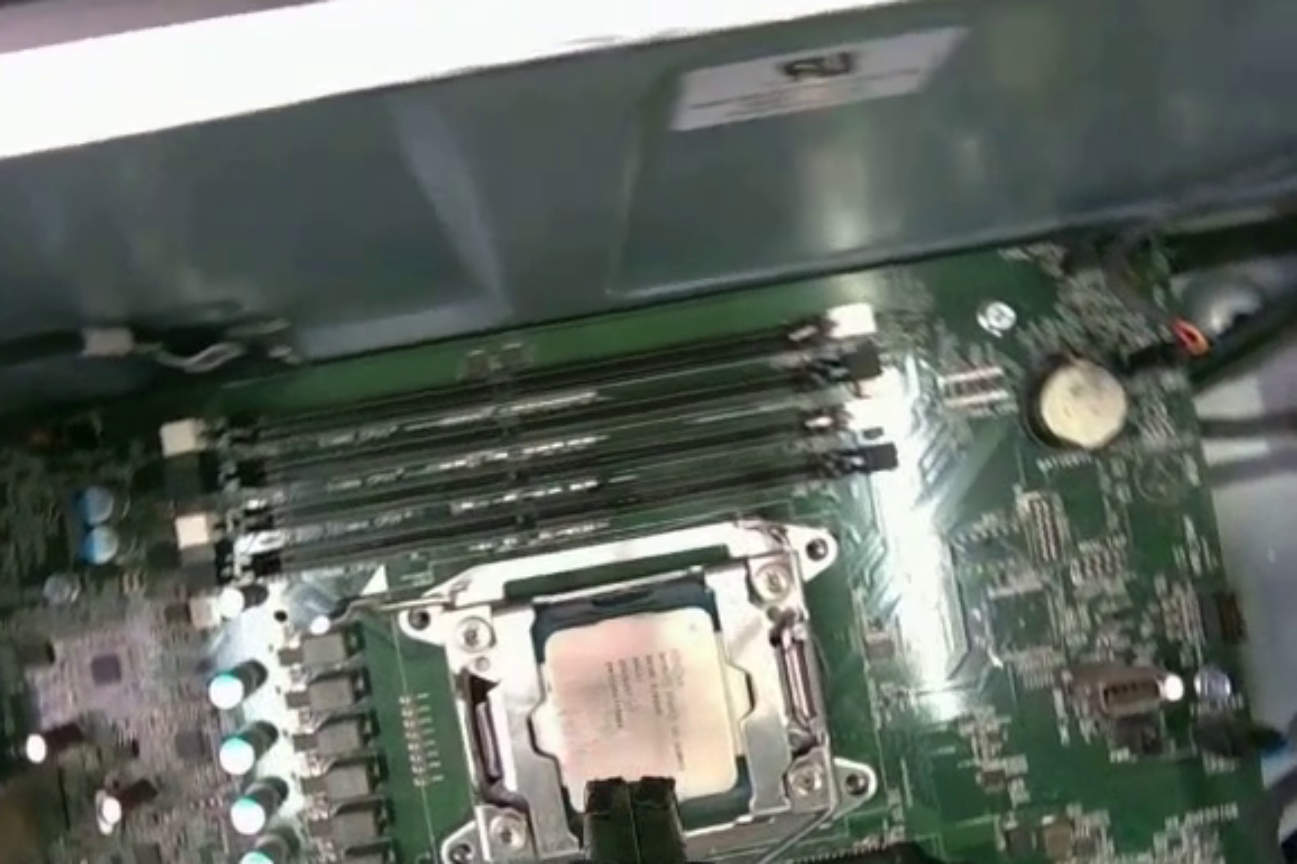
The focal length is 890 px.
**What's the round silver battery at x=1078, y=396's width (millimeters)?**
~22 millimeters

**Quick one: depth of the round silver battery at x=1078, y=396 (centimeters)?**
~20.5 centimeters

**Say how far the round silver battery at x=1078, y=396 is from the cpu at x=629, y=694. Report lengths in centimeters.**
~12.5 centimeters

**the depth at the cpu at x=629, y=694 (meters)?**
~0.201 meters

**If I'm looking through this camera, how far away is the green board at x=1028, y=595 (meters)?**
~0.211 meters

